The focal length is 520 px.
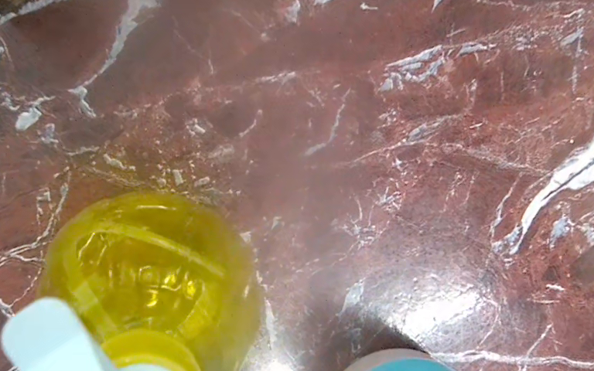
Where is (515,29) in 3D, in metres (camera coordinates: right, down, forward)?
(0.105, -0.071, 0.284)

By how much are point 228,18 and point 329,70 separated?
0.179ft

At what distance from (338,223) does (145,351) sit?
0.529 ft

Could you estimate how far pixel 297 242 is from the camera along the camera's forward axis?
10.37 inches

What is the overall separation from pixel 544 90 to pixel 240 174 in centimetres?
15.9

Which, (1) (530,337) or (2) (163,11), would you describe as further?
(1) (530,337)

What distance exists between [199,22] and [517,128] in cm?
16.7

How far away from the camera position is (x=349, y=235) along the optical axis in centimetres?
26.9

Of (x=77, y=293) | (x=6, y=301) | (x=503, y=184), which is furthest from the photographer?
(x=503, y=184)

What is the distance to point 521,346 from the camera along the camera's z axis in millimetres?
292

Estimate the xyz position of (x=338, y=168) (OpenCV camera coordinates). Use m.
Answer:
(0.018, -0.007, 0.267)

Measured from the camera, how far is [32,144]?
0.765ft

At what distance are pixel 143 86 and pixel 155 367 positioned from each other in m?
0.162

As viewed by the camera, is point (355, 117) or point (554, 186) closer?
point (355, 117)

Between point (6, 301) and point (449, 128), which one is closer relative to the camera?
point (6, 301)

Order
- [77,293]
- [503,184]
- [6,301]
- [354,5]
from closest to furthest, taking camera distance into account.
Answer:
[77,293]
[6,301]
[354,5]
[503,184]

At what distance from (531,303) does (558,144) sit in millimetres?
78

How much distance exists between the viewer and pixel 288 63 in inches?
10.21

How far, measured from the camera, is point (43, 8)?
0.765 ft

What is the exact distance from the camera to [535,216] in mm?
291

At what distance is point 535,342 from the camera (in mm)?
294

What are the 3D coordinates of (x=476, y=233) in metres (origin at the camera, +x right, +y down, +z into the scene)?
(0.089, 0.025, 0.284)

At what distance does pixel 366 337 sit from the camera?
0.273m
